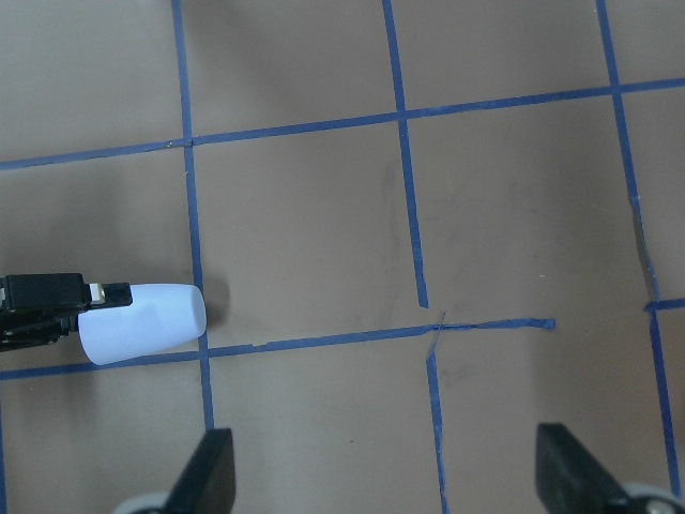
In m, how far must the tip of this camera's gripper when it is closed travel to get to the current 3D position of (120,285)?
0.360

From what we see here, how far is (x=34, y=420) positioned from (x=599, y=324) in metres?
0.626

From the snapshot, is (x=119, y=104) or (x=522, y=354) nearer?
(x=522, y=354)

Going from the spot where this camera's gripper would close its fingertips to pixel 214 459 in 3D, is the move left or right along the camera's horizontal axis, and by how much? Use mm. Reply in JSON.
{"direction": "left", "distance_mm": 45}

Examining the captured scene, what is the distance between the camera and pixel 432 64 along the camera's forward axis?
557 millimetres

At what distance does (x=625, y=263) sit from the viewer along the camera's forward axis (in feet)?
1.748

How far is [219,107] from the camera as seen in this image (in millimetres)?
565

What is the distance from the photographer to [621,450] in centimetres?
52.0

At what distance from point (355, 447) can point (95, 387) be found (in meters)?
0.294

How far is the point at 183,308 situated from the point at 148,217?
133mm

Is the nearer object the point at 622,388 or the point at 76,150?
the point at 622,388

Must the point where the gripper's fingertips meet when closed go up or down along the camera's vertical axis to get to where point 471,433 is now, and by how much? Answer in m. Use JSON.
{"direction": "down", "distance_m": 0.127}

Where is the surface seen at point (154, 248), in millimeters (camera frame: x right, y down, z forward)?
(-212, -11, 557)

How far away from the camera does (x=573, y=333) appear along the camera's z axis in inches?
20.87

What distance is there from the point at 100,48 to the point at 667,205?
66.2 centimetres

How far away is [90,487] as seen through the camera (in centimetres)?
54.1

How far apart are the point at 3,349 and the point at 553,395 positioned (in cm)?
54.0

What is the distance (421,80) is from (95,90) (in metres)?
0.374

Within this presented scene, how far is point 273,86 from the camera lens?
56.4cm

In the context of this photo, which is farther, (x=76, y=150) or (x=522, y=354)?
(x=76, y=150)

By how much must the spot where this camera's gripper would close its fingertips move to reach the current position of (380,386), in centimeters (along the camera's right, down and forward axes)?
(2.7, 7.9, 37.5)

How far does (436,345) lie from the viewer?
536 millimetres

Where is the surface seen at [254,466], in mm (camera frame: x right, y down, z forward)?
(-97, 223, 535)

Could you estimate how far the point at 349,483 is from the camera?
0.529m

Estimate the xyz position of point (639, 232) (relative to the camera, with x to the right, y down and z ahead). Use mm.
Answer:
(319, -28, 534)
